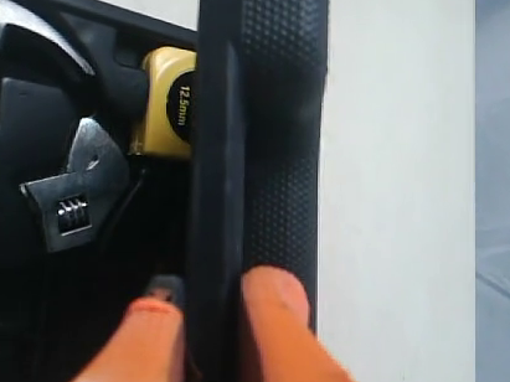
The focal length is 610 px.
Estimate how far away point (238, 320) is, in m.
0.111
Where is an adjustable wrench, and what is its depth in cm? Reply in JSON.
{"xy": [81, 202], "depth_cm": 27.0}
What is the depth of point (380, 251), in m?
0.449
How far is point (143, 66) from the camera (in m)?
0.302
